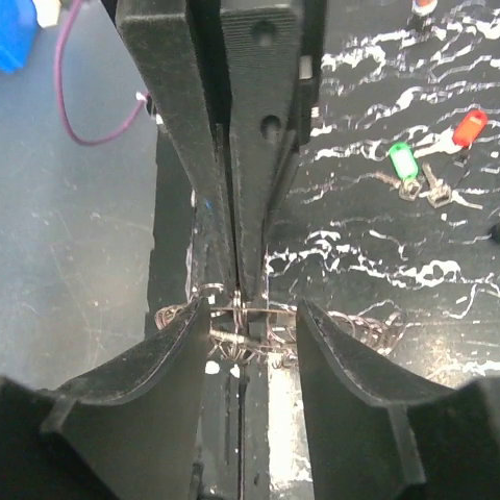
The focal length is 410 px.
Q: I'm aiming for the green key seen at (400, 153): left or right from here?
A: right
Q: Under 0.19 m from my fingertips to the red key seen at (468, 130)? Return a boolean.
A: false
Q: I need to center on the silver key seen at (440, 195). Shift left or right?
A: right
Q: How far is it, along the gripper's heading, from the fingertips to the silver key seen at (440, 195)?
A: 0.255 m
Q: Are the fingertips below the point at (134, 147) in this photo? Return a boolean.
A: true
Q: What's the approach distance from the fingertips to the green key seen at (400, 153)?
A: 0.310 m
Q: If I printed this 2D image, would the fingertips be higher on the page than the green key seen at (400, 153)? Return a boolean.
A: false
